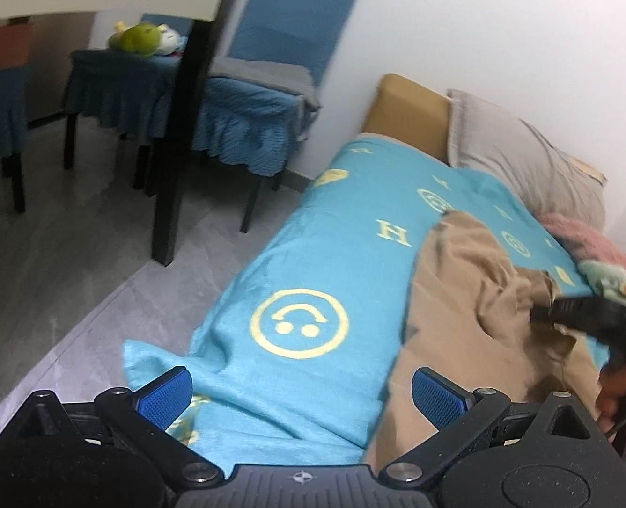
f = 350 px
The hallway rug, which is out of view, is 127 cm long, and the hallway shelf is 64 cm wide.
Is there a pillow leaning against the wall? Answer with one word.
Yes
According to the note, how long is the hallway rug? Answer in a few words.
127 cm
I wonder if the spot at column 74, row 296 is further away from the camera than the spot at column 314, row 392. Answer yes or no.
Yes
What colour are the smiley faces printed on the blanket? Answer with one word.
Yellow
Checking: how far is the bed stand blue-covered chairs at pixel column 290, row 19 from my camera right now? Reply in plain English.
Maybe 999 millimetres.
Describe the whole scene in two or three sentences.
A blanket printed with smiley faces covers a bed or couch against a white wall, with a crumpled brown cloth lying on top and a pillow at the far end. To the left, chairs with ruffled covers stand near a dark-legged table on a grey tiled floor. Black gripper jaws show at the bottom edge, and a hand with another black device is at the right.
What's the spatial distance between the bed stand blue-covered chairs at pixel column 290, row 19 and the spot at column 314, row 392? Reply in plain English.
approx 1195 millimetres
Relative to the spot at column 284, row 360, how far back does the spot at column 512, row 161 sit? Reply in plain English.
The spot at column 512, row 161 is farther by 658 millimetres.
